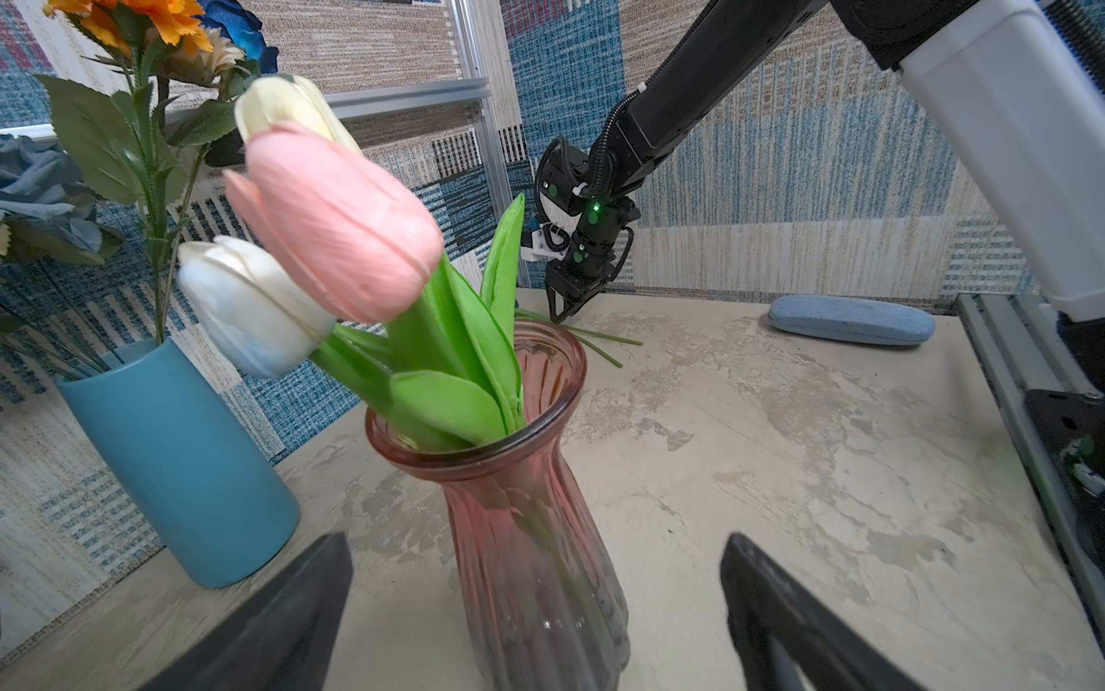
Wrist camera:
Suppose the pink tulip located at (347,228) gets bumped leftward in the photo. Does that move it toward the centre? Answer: No.
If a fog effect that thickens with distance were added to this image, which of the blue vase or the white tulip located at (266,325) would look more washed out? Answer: The blue vase.
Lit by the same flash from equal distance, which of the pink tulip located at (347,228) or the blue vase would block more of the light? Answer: The blue vase.
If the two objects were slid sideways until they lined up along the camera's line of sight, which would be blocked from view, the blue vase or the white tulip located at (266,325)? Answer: The blue vase.
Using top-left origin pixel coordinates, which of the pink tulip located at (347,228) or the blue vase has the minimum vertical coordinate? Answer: The pink tulip.
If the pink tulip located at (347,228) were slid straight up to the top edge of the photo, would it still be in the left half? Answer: Yes.
